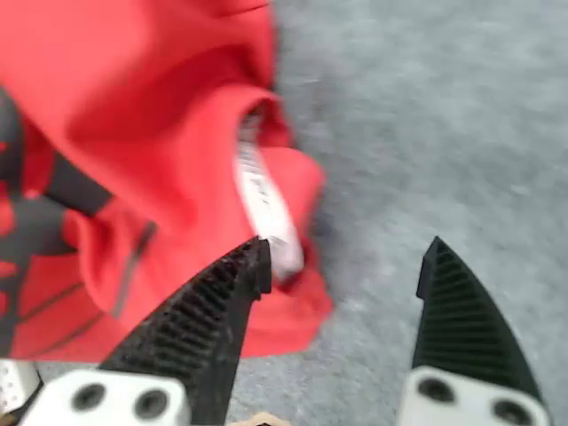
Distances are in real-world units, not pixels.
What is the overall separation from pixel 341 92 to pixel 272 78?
0.106 ft

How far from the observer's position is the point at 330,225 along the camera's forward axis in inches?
8.13

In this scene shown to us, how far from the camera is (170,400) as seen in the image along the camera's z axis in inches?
2.86

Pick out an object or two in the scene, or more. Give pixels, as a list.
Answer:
- red shirt (133, 133)

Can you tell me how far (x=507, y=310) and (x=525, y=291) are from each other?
0.045ft

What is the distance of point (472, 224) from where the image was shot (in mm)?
199

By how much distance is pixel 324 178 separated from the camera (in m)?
0.20

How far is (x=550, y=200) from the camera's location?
191 mm

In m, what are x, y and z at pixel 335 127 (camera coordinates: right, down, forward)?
(0.027, -0.037, 0.189)

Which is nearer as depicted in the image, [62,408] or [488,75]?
[62,408]

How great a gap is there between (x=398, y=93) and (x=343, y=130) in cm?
2.9

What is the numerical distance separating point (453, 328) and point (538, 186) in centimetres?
13.3

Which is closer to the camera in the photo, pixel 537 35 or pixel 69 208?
pixel 537 35

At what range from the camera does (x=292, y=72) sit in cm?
18.3

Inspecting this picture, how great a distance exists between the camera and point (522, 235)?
199 millimetres

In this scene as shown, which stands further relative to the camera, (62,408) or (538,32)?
(538,32)

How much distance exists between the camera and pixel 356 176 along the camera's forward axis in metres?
0.20

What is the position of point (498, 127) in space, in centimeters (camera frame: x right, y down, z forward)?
(9.8, -3.6, 18.1)
